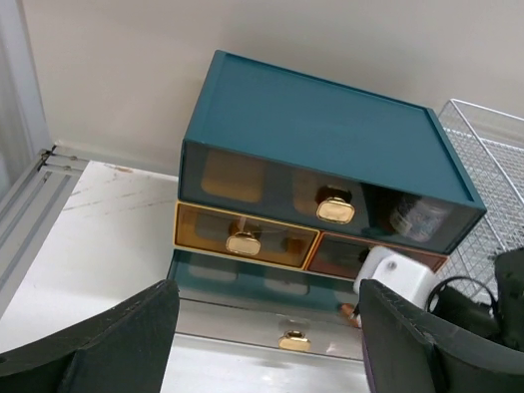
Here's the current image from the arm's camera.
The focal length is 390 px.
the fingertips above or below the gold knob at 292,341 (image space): above
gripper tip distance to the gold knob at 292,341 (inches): 12.9
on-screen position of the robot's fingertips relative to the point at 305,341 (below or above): above
